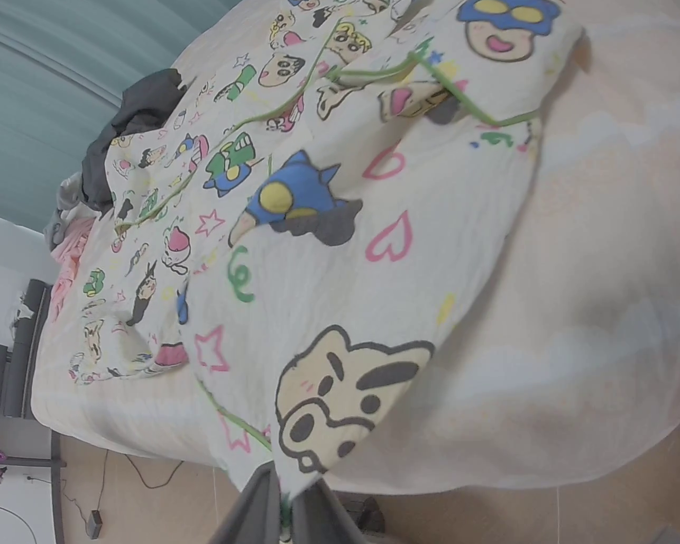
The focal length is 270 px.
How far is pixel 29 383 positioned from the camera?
1.11 metres

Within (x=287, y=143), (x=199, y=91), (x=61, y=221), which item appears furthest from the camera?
(x=61, y=221)

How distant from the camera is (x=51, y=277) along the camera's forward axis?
1.55 m

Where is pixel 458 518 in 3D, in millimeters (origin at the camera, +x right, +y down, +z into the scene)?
(230, 401, 346)

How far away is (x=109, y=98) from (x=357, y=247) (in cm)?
191.6

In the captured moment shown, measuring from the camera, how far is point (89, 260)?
1.424ft

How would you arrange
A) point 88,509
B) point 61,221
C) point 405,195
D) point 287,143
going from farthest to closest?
point 88,509 > point 61,221 > point 287,143 > point 405,195

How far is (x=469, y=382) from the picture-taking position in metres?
0.09

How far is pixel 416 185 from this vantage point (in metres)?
0.12

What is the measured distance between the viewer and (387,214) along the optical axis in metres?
0.12

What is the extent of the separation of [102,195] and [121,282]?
27.6 centimetres

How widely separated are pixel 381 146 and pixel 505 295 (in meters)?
0.09

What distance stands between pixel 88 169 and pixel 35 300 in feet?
7.34

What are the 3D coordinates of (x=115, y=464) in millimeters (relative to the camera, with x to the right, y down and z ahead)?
(-1025, 884, 790)

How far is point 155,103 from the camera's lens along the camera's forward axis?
425 mm

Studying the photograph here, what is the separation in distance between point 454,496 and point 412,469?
42.9 cm

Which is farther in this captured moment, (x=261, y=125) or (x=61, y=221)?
(x=61, y=221)

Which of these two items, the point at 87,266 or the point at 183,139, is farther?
the point at 87,266

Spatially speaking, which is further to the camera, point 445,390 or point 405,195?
point 405,195

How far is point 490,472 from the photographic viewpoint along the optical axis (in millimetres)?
93

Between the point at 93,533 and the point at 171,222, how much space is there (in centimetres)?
183.6

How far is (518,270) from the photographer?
0.09 metres

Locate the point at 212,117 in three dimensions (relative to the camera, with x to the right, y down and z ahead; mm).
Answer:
(-144, -196, 295)
